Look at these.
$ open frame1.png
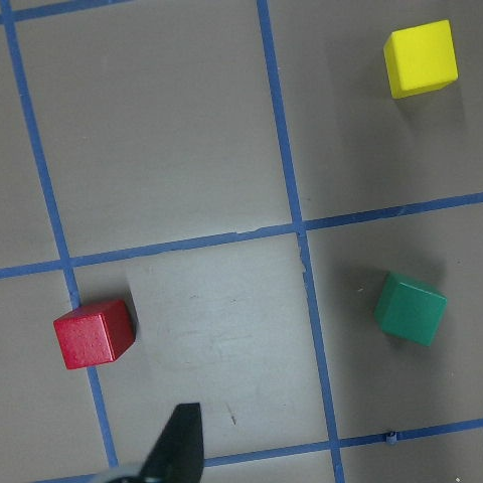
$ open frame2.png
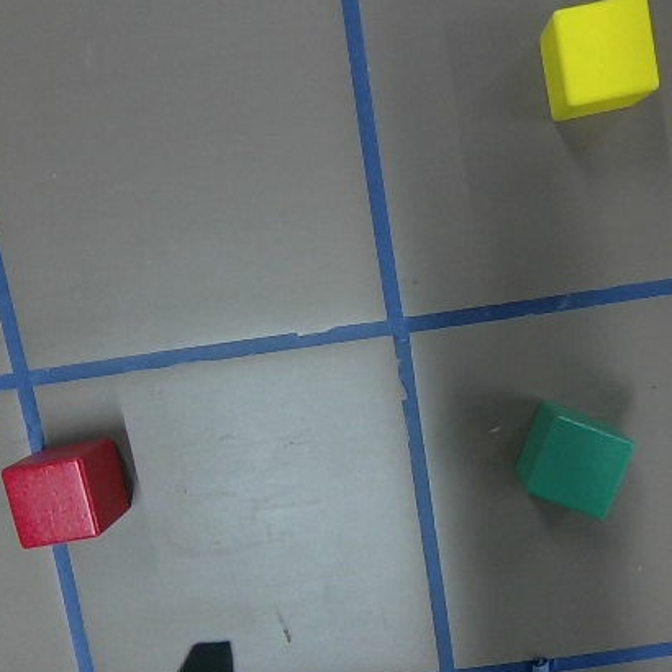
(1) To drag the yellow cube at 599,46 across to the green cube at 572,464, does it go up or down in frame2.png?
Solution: Down
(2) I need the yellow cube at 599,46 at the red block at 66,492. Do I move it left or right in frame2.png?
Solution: Left
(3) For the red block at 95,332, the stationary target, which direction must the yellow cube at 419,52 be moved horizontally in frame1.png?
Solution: Left
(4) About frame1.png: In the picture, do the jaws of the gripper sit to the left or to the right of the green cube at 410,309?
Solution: Left
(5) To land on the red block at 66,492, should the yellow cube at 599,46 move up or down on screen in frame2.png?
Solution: Down
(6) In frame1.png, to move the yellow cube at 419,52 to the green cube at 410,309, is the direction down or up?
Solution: Down
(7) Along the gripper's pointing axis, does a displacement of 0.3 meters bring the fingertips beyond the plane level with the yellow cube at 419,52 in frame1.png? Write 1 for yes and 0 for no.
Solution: 1
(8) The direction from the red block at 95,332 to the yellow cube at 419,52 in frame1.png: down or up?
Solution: Up
